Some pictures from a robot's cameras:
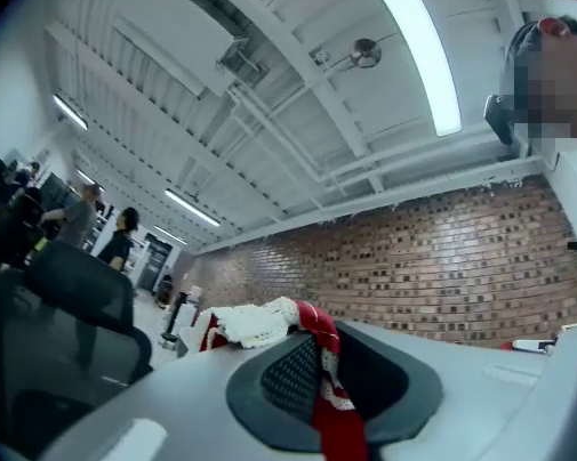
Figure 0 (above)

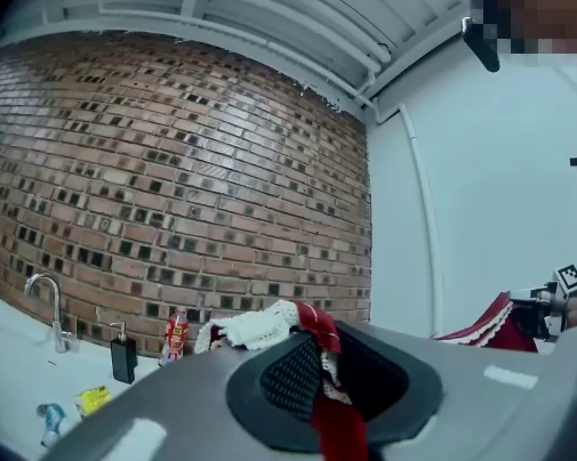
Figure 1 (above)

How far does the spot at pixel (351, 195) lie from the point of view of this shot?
99 centimetres
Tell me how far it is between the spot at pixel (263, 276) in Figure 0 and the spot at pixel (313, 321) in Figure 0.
249 centimetres
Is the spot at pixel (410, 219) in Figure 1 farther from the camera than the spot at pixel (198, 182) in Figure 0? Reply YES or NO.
NO
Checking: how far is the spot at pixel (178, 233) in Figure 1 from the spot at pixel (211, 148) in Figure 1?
38 centimetres
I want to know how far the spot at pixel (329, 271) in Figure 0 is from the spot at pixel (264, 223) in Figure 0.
225 centimetres
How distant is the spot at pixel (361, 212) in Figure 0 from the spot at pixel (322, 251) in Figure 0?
63 centimetres
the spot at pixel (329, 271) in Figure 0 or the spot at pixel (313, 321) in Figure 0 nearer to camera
the spot at pixel (313, 321) in Figure 0
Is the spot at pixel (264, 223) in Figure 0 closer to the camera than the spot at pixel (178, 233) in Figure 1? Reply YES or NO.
NO
